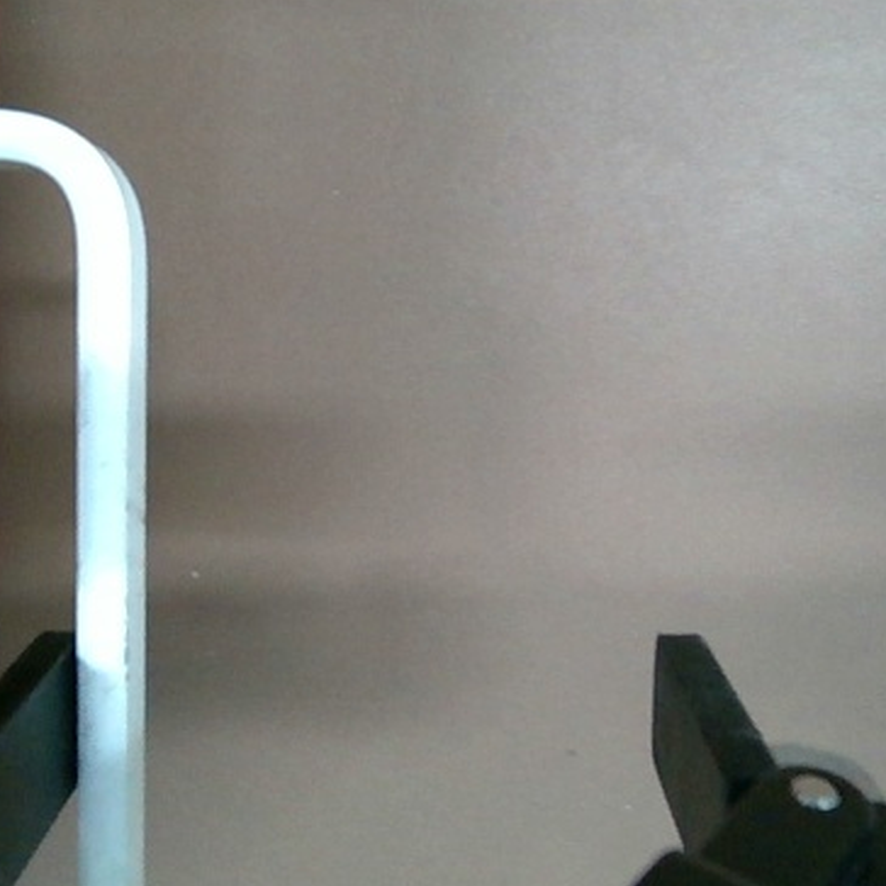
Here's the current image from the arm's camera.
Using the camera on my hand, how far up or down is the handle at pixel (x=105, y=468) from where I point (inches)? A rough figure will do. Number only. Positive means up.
2
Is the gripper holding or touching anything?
The fingers are spread apart with nothing gripped between them, though the left one appears to be against or right beside a white bar.
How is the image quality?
Slightly soft and grainy, with uneven lighting
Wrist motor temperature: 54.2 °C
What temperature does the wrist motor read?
54.2 °C
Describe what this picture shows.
A white bar with a rounded bend runs down the left side in front of a plain brownish-grey surface, with two black gripper fingers at the lower edges.
